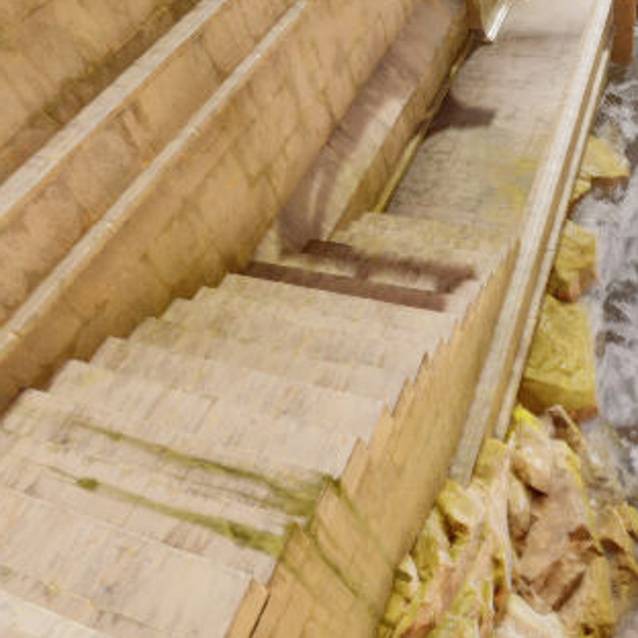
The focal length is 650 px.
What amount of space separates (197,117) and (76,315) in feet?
6.82

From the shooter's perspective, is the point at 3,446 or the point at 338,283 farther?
the point at 338,283

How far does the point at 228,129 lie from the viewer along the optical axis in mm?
6926

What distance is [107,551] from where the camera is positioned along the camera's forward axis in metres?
4.17

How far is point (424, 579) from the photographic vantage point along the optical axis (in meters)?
6.06

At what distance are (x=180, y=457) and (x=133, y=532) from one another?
1.86ft

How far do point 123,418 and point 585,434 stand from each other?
5595 mm

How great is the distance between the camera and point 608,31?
11.4 metres

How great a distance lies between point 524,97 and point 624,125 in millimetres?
3336

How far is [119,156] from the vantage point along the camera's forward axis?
19.2 ft

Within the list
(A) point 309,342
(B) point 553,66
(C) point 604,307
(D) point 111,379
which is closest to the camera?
(D) point 111,379

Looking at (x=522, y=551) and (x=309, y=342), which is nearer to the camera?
(x=309, y=342)

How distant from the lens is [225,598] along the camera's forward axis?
149 inches

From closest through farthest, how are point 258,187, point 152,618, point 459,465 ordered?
point 152,618 → point 459,465 → point 258,187

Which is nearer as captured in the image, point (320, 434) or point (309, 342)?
point (320, 434)

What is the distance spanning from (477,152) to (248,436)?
637 centimetres

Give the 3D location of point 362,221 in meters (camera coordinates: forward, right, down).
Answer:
(8.97, 0.63, -1.36)

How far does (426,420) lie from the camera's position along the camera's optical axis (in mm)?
5964

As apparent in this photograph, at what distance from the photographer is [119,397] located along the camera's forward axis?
553cm

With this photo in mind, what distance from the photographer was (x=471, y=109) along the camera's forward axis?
1021 centimetres

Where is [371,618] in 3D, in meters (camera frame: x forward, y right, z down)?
(5.60, 0.48, 2.28)

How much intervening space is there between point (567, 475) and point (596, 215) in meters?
5.02

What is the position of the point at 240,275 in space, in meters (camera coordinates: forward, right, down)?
(7.66, -0.82, -0.54)
